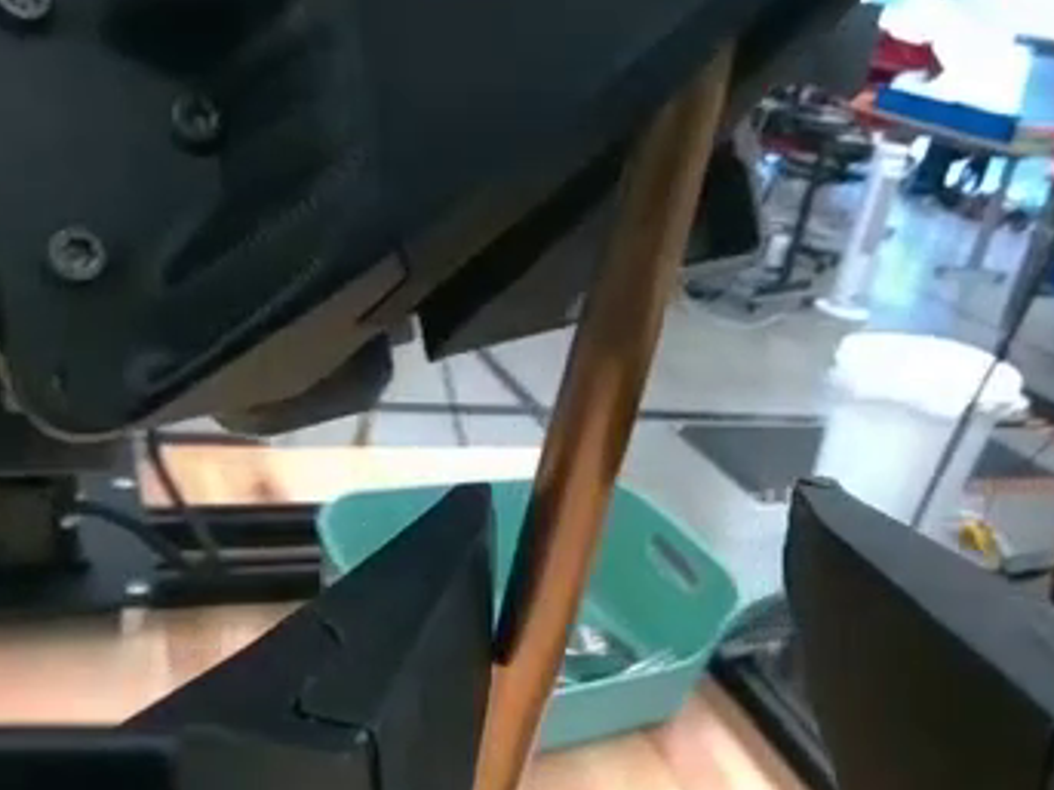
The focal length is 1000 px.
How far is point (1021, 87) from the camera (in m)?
4.681
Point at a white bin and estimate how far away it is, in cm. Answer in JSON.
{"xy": [904, 373], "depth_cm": 217.3}
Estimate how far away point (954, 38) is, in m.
4.745
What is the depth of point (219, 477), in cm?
64.4
